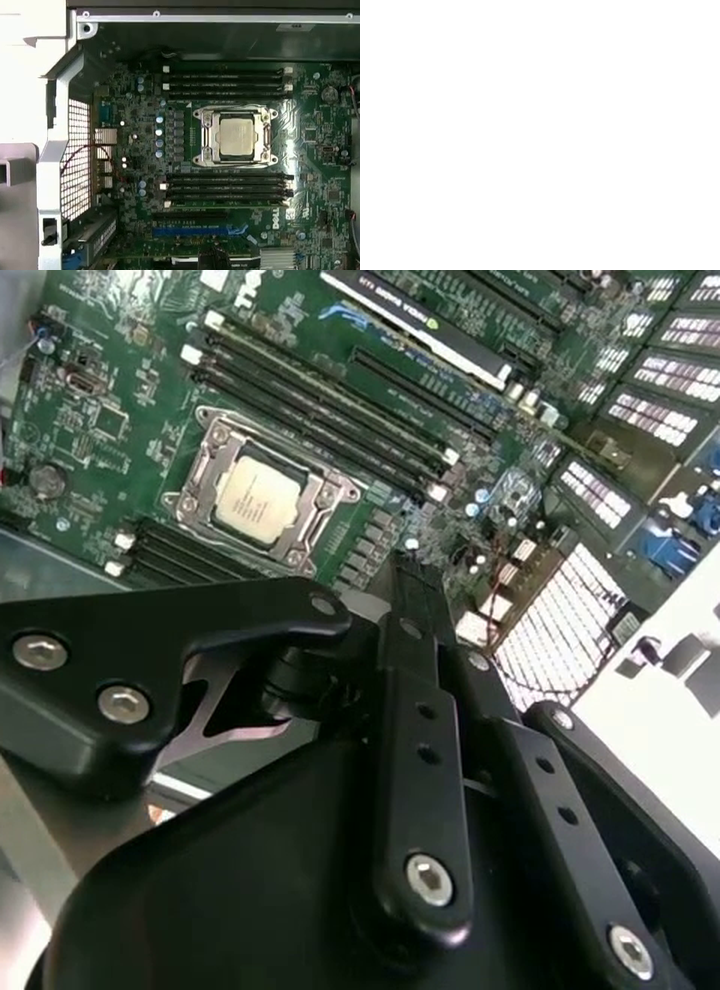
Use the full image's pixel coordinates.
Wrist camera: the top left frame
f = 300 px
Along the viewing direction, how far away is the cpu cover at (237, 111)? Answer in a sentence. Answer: The depth at the cpu cover at (237, 111) is 14.0 inches.
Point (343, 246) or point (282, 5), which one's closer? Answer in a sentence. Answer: From the camera's viewpoint, the closer of point (282, 5) and point (343, 246) is point (282, 5).
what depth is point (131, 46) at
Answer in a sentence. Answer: From where the picture was taken, point (131, 46) is about 12.2 inches away.
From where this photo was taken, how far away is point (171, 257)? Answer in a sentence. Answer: The depth of point (171, 257) is 11.5 inches.
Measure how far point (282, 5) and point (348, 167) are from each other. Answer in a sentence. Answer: From point (282, 5) to point (348, 167) it is 9.4 inches.
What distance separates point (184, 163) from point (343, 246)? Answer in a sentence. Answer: Measured point to point, point (184, 163) and point (343, 246) are 8.8 inches apart.
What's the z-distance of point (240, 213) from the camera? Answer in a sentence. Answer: The distance from the camera to point (240, 213) is 14.1 inches.
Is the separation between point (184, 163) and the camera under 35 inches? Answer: yes
